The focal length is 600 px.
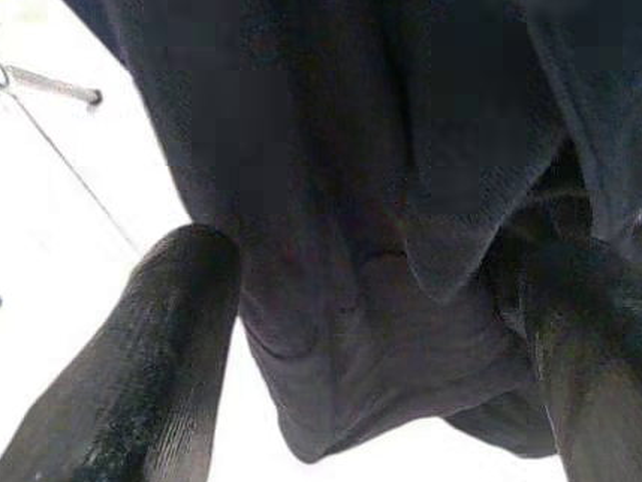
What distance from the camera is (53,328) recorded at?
88.5 cm

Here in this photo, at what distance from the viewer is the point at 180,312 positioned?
0.238 ft

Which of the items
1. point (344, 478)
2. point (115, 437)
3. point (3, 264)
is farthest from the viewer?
point (3, 264)

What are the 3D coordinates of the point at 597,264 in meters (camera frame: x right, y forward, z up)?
(0.039, 0.082, -0.003)

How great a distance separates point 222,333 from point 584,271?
0.167 ft

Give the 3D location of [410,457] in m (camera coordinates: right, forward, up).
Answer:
(0.105, 0.692, -0.251)

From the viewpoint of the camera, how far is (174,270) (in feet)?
0.266

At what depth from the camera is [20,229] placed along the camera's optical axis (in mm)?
984

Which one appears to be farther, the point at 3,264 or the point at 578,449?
the point at 3,264

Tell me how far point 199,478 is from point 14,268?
996 mm

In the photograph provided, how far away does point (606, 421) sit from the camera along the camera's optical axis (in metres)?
0.068

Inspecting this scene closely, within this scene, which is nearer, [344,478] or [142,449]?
[142,449]

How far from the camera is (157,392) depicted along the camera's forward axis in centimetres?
6.2

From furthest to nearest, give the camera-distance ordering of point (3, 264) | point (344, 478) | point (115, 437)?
point (3, 264)
point (344, 478)
point (115, 437)

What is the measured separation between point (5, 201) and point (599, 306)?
110.6 centimetres

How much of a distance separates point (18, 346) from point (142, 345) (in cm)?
93.4

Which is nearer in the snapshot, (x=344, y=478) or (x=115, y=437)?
(x=115, y=437)

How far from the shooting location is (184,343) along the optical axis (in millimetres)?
69

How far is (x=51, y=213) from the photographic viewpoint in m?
0.982

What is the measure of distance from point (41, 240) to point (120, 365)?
993 mm

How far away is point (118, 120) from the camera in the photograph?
1038mm

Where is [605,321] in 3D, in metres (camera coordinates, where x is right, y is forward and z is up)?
(0.035, 0.072, -0.010)

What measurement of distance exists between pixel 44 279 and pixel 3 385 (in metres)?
0.163
